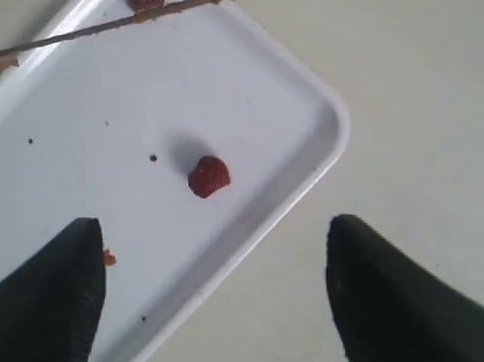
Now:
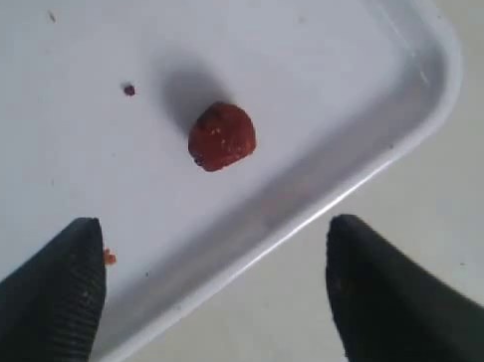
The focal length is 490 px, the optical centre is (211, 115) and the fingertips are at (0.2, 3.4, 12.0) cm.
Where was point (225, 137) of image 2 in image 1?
[207, 172]
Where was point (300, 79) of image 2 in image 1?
[253, 136]
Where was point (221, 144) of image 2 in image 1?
[205, 177]
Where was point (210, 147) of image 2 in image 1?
[200, 181]
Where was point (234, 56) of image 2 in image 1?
[212, 128]
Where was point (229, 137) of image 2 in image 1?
[210, 172]
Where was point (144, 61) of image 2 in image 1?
[160, 139]
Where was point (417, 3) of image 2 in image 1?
[308, 78]
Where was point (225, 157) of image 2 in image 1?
[210, 186]
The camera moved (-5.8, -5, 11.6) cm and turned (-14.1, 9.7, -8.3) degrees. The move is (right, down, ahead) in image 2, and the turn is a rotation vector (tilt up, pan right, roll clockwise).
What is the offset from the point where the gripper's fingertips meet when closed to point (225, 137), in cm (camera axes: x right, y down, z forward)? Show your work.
Same point in image 1: (207, 172)
Lens distortion: small
Without the rotation = (207, 172) rotated by (14.1, -9.7, 8.3) degrees = (123, 44)
Shift in x = 123 - 225 = -102 px
Pixels from centre = 123 - 211 = -88 px
Depth = (focal length * move right - pixels from centre * move ahead) / shift = (490 * (-5.8) - (-88) * 11.6) / (-102) = (-2842 - (-1020.8)) / (-102) = -1821.2 / (-102) = 17.9 cm
Right of the camera = (x - centre x) * depth / focal length = (225 - 211) * 17.9 / 490 = 0.5 cm
Down from the camera = (y - centre y) * depth / focal length = (137 - 115) * 17.9 / 490 = 0.8 cm
From the fingertips = (right, down, depth) - fingertips = (0.5, 0.8, 17.9) - (0.2, 3.4, 12.0) = (0.3, -2.6, 5.9) cm
Between the fingers? no
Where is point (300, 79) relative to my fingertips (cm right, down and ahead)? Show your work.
Same point in image 1: (253, 136)
Lens distortion: small
Without the rotation = (253, 136) rotated by (14.1, -9.7, 8.3) degrees = (175, 14)
Shift in x = 175 - 300 = -125 px
Pixels from centre = 175 - 211 = -36 px
Depth = (focal length * move right - pixels from centre * move ahead) / shift = (490 * (-5.8) - (-36) * 11.6) / (-125) = (-2842 - (-417.6)) / (-125) = -2424.4 / (-125) = 19.4 cm
Right of the camera = (x - centre x) * depth / focal length = (300 - 211) * 19.4 / 490 = 3.5 cm
Down from the camera = (y - centre y) * depth / focal length = (79 - 115) * 19.4 / 490 = -1.4 cm
From the fingertips = (right, down, depth) - fingertips = (3.5, -1.4, 19.4) - (0.2, 3.4, 12.0) = (3.3, -4.8, 7.4) cm
Between the fingers? no
